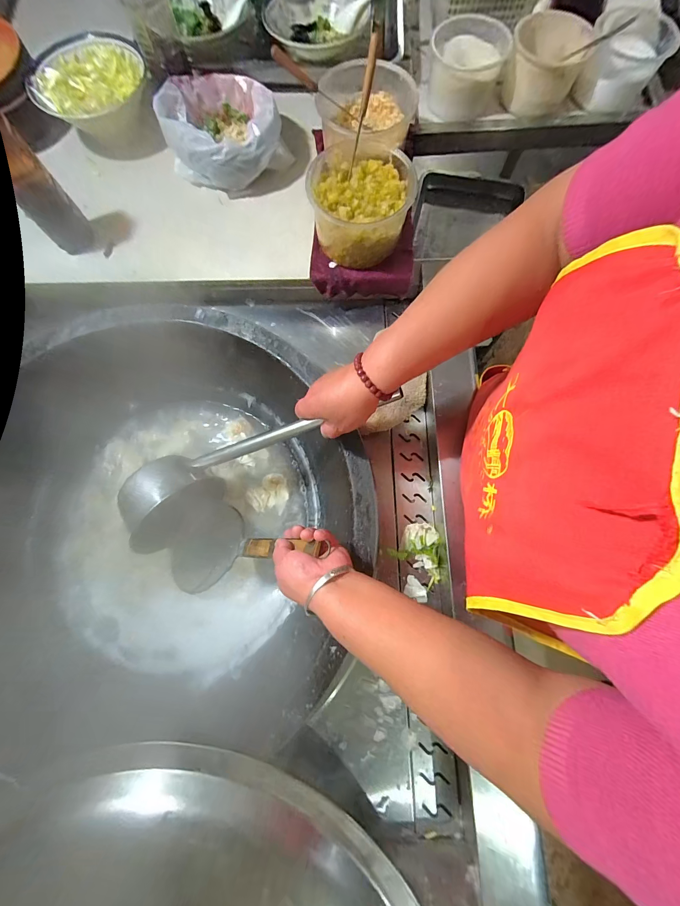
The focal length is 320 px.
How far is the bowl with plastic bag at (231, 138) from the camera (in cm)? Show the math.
Edge pixels: (158, 124), (281, 124)
Physical size ~ 20.4 cm
Size in pixels = 281 - 158 = 123 px
Distance from the camera = focal length * physical size / size in pixels = 320 * 20.4 / 123 = 53.1 cm
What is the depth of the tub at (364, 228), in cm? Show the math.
Edge pixels: (361, 143), (361, 269)
Physical size ~ 19.5 cm
Size in pixels = 269 - 143 = 126 px
Distance from the camera = focal length * physical size / size in pixels = 320 * 19.5 / 126 = 49.5 cm
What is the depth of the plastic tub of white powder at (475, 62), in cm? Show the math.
Edge pixels: (467, 13), (467, 122)
Physical size ~ 19.3 cm
Size in pixels = 122 - 13 = 109 px
Distance from the camera = focal length * physical size / size in pixels = 320 * 19.3 / 109 = 56.7 cm
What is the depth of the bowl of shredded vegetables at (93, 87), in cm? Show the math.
Edge pixels: (26, 86), (145, 86)
Physical size ~ 20.5 cm
Size in pixels = 145 - 26 = 119 px
Distance from the camera = focal length * physical size / size in pixels = 320 * 20.5 / 119 = 55.1 cm
